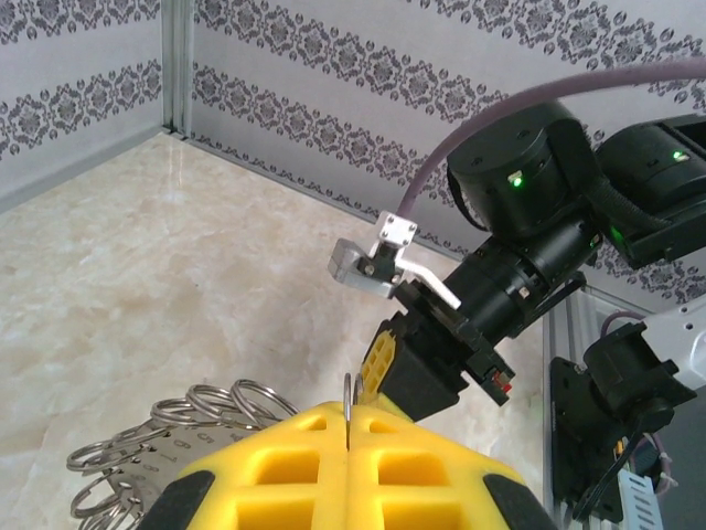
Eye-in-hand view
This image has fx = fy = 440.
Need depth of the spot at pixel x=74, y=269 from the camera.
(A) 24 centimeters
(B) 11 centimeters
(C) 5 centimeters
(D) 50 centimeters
D
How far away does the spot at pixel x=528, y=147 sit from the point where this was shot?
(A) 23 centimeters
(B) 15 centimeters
A
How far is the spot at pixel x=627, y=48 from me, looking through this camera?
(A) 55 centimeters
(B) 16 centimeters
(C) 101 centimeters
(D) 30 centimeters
A
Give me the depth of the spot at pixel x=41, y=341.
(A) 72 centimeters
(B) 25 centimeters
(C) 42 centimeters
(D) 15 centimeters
C
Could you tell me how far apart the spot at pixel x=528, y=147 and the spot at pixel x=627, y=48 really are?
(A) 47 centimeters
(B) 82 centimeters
A
